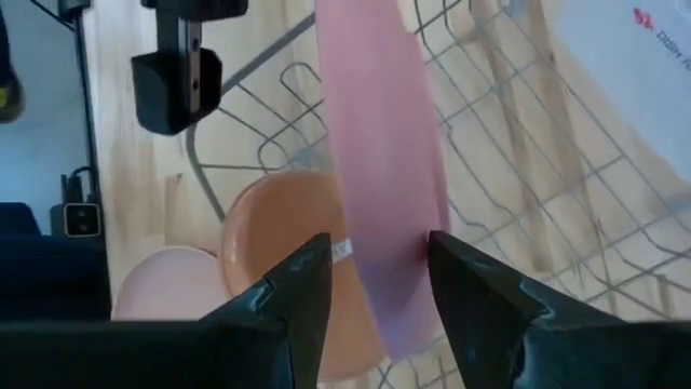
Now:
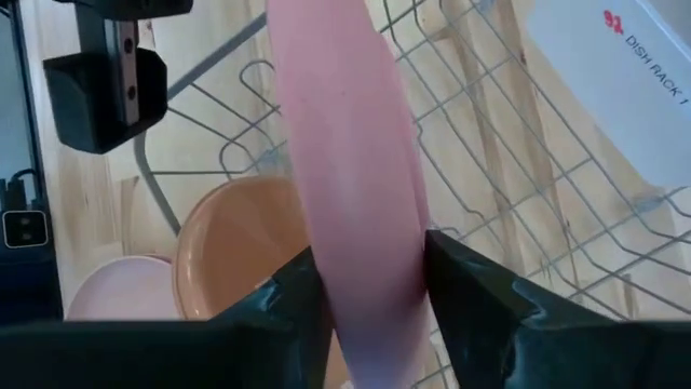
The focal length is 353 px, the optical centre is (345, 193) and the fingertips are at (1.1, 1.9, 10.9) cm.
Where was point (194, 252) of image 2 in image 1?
[238, 240]
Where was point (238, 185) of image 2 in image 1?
[276, 178]
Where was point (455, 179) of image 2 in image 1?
[484, 175]
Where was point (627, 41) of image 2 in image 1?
[658, 37]
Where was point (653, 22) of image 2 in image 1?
[684, 16]
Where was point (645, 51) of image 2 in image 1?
[675, 45]
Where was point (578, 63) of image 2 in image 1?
[607, 60]
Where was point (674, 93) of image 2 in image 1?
out of view
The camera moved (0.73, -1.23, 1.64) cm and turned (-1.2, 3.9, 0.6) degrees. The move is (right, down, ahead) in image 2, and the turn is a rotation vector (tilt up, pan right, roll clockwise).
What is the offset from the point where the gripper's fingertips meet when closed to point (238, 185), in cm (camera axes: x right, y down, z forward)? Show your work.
Same point in image 1: (276, 178)
Lens distortion: small
Without the rotation = (276, 178) rotated by (1.2, -3.9, -0.6) degrees = (250, 171)
Parallax in y = 171 − 185 = -14 px
Pixels from centre = 171 − 193 = -22 px
Depth = (focal length × move down − pixels from centre × move ahead) ÷ parallax = (353 × (-1.23) − (-22) × 1.64) ÷ (-14) = (-434.19 − (-36.08)) ÷ (-14) = -398.11 ÷ (-14) = 28.4 cm
Right of the camera = (x − centre x) × depth ÷ focal length = (238 − 345) × 28.4 ÷ 353 = -8.6 cm
Down from the camera = (y − centre y) × depth ÷ focal length = (185 − 193) × 28.4 ÷ 353 = -0.6 cm
Offset = (right, down, depth) − fingertips = (-8.6, -0.6, 28.4) − (1.1, 1.9, 10.9) = (-9.7, -2.5, 17.5) cm
If I closed now, would that point be between the fingertips? no
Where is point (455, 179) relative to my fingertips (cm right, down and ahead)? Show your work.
Same point in image 1: (484, 175)
Lens distortion: small, but the parallax is too slight for a reliable depth
Depth ≈ 35.1 cm
Right of the camera = (x − centre x) × depth ÷ focal length = (455 − 345) × 35.1 ÷ 353 = 10.9 cm
Down from the camera = (y − centre y) × depth ÷ focal length = (179 − 193) × 35.1 ÷ 353 = -1.4 cm
Offset = (right, down, depth) − fingertips = (10.9, -1.4, 35.1) − (1.1, 1.9, 10.9) = (9.8, -3.3, 24.2) cm
If I closed now, would that point be between the fingertips? no
